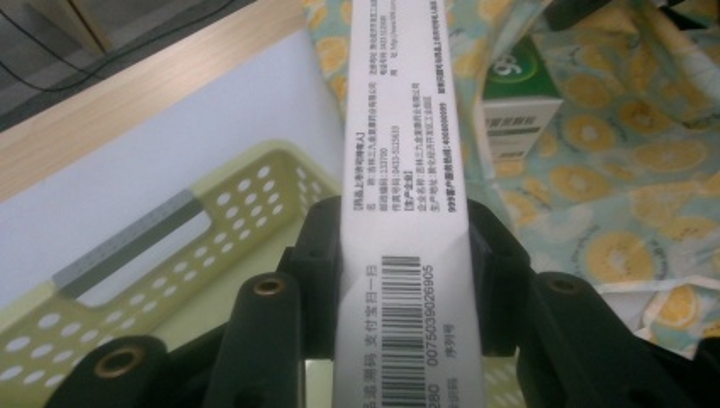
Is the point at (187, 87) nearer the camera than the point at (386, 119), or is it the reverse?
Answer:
the point at (386, 119)
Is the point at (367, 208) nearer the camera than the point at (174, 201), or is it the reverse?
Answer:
the point at (367, 208)
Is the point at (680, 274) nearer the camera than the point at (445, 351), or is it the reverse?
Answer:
the point at (445, 351)
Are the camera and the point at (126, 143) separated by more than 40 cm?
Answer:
nope
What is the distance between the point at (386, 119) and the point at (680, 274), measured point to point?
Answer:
approximately 31.3 cm
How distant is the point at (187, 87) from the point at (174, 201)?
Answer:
approximately 22.9 cm
